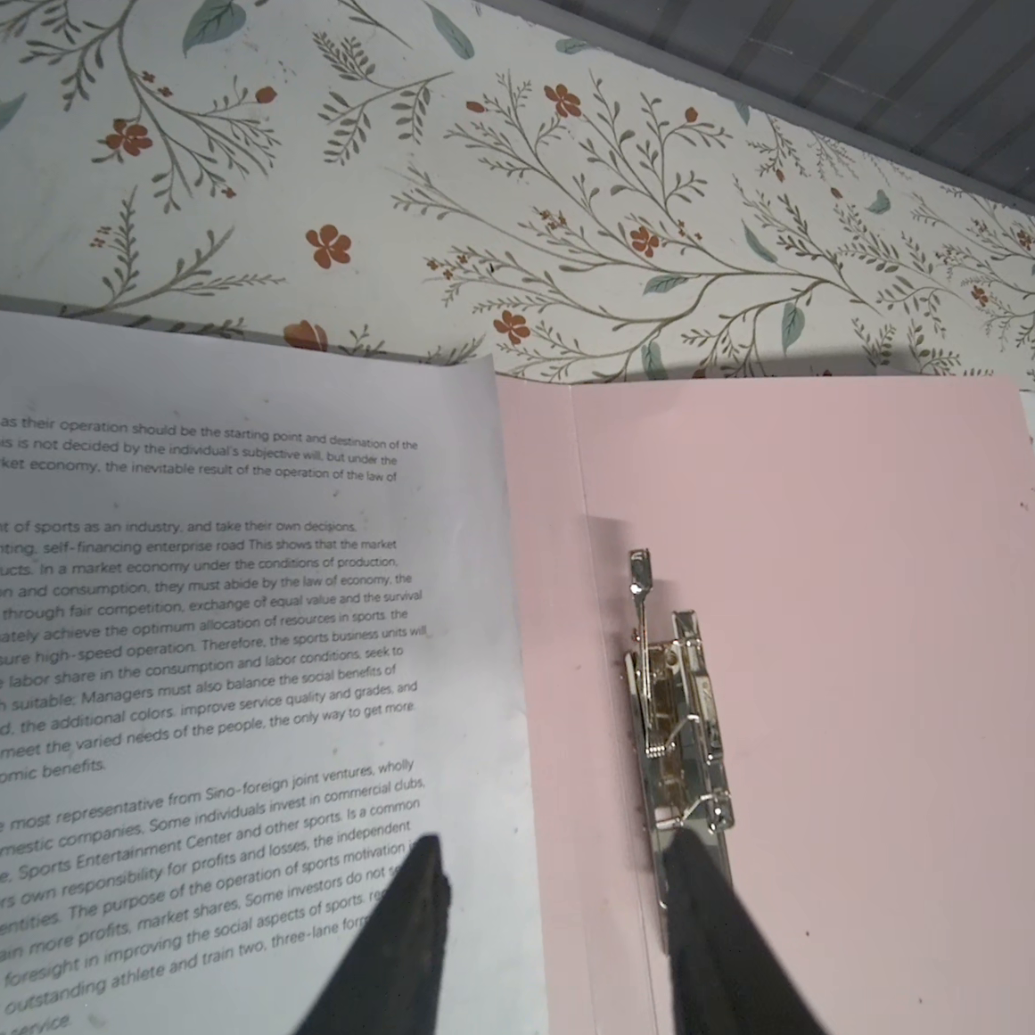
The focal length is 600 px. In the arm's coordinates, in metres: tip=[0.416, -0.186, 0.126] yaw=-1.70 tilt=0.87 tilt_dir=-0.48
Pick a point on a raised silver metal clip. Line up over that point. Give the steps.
Raised silver metal clip: pixel (679, 719)
Going straight down, the gripper lands at: (420, 809)
Gap right in the image ≈ 0.091 m
Gap up in the image ≈ 0.025 m
Image right, in the arm's axes = (cos(yaw), sin(yaw)) = (cos(-1.70), sin(-1.70)) = (-0.129, -0.992)
Image up, in the arm's axes = (-sin(yaw), cos(yaw)) = (0.992, -0.129)
Move = gap right × image right + gap up × image up = 0.091 × (-0.129, -0.992) + 0.025 × (0.992, -0.129) = (0.013, -0.093) m
Goal = tip + move = (0.416, -0.186) + (0.013, -0.093) = (0.429, -0.279) m
Distance to move = √(0.013² + (-0.093)²) = 0.094 m
Lined up before the move (within 0.02 m)? 0.094 ≥ 0.02, so no
